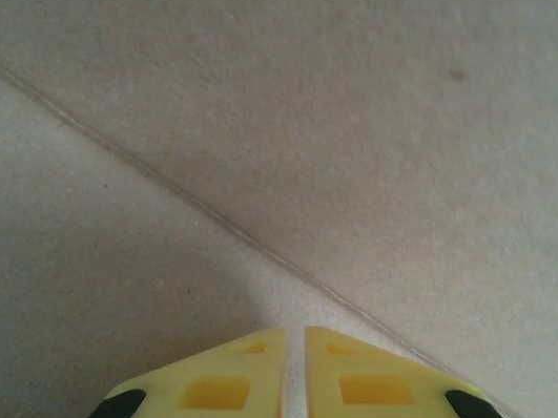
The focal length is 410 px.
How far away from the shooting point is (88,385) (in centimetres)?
8.1

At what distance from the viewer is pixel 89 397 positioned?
0.08 metres

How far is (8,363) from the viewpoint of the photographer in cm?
7.5

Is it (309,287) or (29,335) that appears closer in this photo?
(29,335)

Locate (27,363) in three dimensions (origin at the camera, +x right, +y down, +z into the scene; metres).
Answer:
(-0.046, 0.028, 0.076)

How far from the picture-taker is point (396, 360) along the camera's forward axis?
7.3cm

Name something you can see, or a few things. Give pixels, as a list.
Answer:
- cardboard (368, 101)

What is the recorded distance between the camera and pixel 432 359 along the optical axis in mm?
143

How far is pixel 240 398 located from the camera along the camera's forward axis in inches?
2.75

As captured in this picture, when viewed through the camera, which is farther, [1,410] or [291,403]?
[291,403]

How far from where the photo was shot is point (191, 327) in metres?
0.10

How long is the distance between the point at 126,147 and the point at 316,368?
0.205 ft

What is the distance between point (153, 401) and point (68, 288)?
0.03 metres

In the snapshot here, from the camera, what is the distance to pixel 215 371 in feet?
0.23

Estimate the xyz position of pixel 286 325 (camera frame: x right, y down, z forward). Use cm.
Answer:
(0.2, 3.0, 11.0)

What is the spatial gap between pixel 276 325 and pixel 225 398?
0.04m
